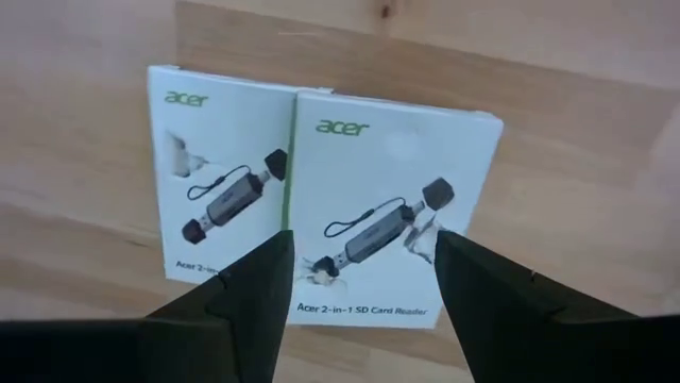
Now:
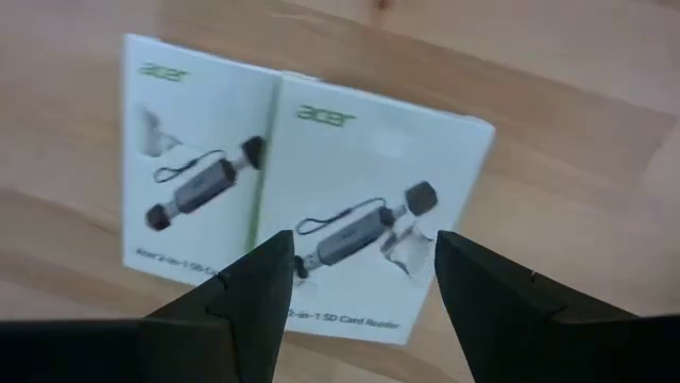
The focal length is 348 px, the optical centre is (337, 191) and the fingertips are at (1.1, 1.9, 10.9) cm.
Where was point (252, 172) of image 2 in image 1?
[277, 184]
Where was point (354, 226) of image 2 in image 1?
[377, 224]
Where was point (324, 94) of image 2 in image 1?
[339, 107]
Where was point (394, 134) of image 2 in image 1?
[407, 137]
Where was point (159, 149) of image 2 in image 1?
[189, 169]
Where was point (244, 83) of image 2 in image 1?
[262, 102]
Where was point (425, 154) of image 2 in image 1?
[438, 153]
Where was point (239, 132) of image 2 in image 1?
[262, 147]
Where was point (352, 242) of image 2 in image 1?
[377, 239]
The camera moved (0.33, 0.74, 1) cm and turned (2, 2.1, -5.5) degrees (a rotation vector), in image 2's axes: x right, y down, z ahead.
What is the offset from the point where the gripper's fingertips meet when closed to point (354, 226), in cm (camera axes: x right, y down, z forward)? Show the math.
Same point in image 1: (377, 224)
Lens distortion: small, but the shift is too small to rely on once the turn is undone
Depth ≈ 14.6 cm
Right of the camera = (x - centre x) × depth / focal length = (354 - 337) × 14.6 / 348 = 0.7 cm
Down from the camera = (y - centre y) × depth / focal length = (226 - 191) × 14.6 / 348 = 1.5 cm
From the fingertips = (right, down, depth) - fingertips = (0.7, 1.5, 14.6) - (1.1, 1.9, 10.9) = (-0.4, -0.4, 3.7) cm
Between the fingers? no
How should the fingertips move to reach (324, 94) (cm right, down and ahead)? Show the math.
Same point in image 1: (339, 107)
Lens distortion: small
Without the rotation = (339, 107) rotated by (-2, -2.1, 5.5) degrees = (334, 120)
Shift in y = 120 - 94 = 26 px
Pixels from centre = 120 - 191 = -71 px
Depth = (focal length × move down - pixels from centre × move ahead) / shift = (348 × 0.74 - (-71) × 1) / 26 = (257.52 - (-71)) / 26 = 328.52 / 26 = 12.6 cm
Right of the camera = (x - centre x) × depth / focal length = (324 - 337) × 12.6 / 348 = -0.5 cm
Down from the camera = (y - centre y) × depth / focal length = (94 - 191) × 12.6 / 348 = -3.5 cm
From the fingertips = (right, down, depth) - fingertips = (-0.5, -3.5, 12.6) - (1.1, 1.9, 10.9) = (-1.6, -5.4, 1.7) cm
Between the fingers? no
